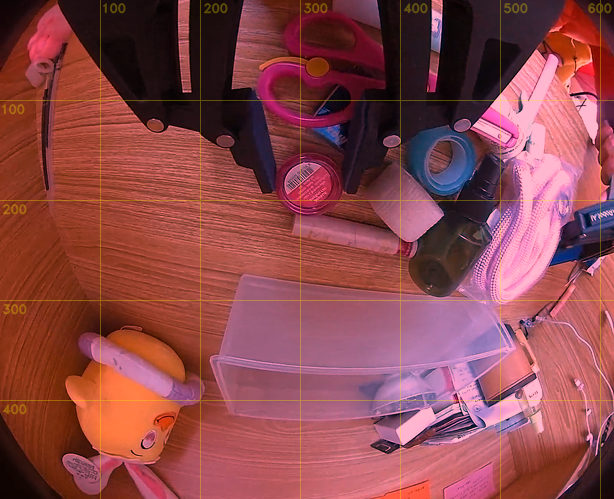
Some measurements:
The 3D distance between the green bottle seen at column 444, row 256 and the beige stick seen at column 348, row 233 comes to 0.06 m.
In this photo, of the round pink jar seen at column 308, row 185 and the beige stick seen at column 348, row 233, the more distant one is the beige stick.
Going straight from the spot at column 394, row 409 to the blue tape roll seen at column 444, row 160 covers 0.28 m.
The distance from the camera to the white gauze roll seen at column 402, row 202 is 0.10 m.
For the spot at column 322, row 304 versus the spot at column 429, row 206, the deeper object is the spot at column 322, row 304.
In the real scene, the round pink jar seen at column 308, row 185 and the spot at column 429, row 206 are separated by 0.06 m, point to point.
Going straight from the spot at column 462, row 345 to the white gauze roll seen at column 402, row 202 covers 0.13 m.
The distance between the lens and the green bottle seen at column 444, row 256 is 0.12 m.
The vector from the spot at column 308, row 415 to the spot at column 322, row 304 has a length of 0.16 m.
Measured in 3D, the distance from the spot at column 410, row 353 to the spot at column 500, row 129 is 0.14 m.
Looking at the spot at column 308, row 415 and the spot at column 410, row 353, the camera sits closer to the spot at column 410, row 353.
